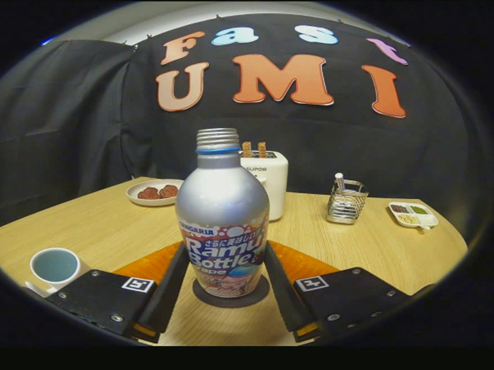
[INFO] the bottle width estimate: 5.9 cm
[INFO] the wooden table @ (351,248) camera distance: 26.2 cm
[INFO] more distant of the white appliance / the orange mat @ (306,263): The white appliance
